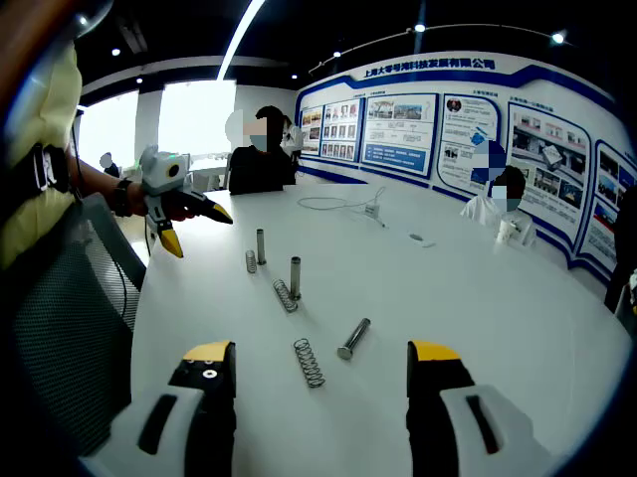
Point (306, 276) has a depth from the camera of 31.4 centimetres.
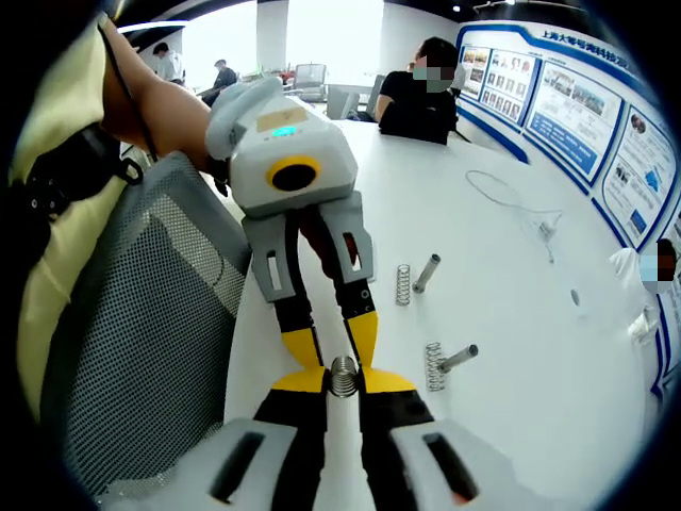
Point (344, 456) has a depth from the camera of 14.5 centimetres.
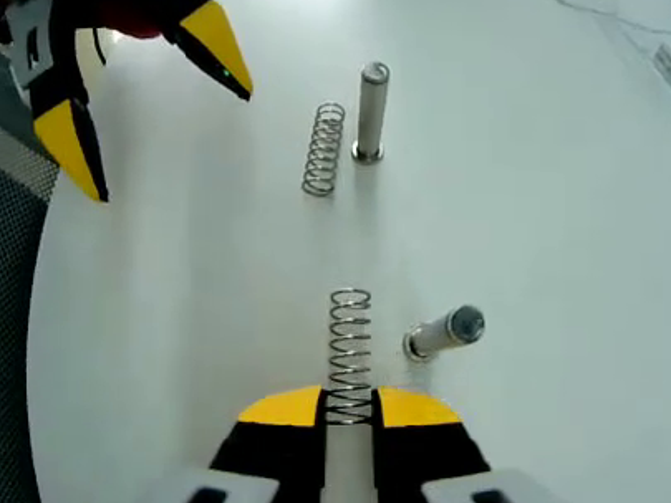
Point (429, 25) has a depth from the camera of 22.4 centimetres.
